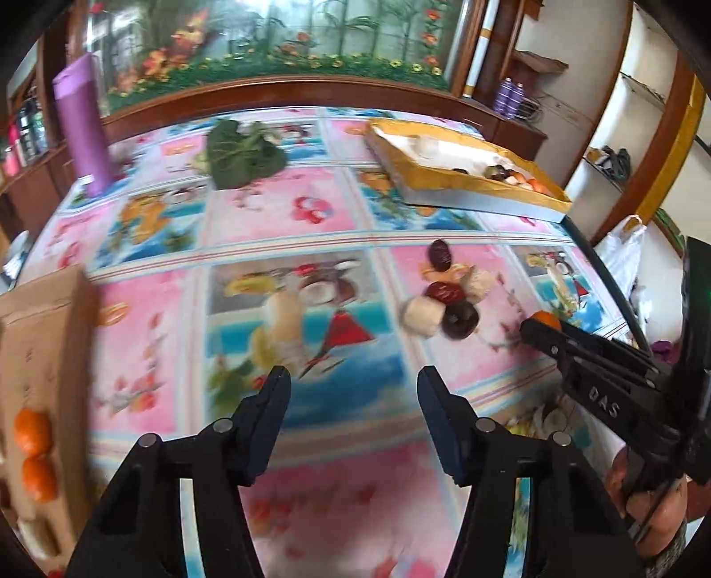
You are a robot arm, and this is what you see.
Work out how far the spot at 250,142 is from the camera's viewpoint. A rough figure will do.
Depth: 0.26 meters.
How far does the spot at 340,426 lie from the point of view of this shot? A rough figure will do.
It's 0.14 meters away.
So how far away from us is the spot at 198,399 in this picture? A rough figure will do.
It's about 0.14 meters away.
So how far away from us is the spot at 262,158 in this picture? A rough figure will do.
0.28 meters or so.
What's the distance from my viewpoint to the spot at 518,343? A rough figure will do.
I'd say 0.19 meters.
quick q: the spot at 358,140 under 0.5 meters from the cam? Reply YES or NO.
YES
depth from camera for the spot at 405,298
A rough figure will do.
Somewhere near 0.20 meters.
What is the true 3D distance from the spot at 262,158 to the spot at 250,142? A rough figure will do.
~0.03 meters
